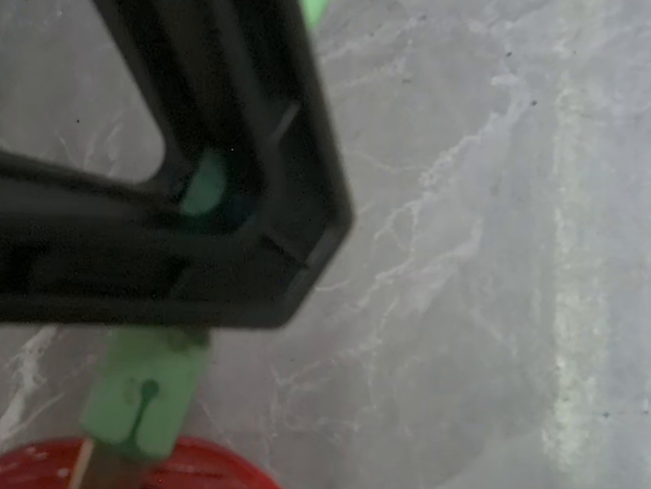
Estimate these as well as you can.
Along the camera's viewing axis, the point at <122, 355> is 2.5 inches out.
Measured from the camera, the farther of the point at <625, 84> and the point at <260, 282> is the point at <625, 84>.
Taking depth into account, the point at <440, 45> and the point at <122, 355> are 4.7 inches apart.
